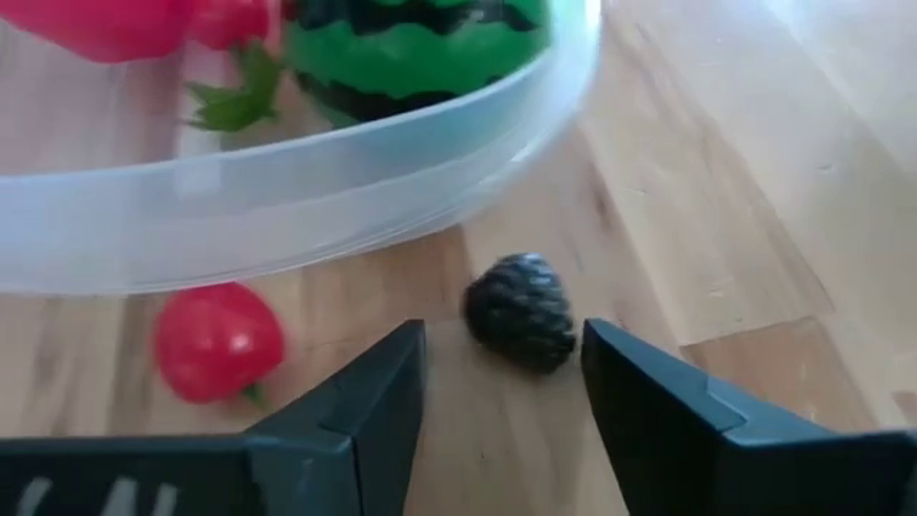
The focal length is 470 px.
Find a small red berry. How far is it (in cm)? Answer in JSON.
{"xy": [217, 341], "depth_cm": 9.2}
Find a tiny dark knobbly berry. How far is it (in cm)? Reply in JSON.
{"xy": [519, 311], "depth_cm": 10.3}
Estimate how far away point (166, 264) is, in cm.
7.7
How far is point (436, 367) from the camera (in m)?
0.109
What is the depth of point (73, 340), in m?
0.111
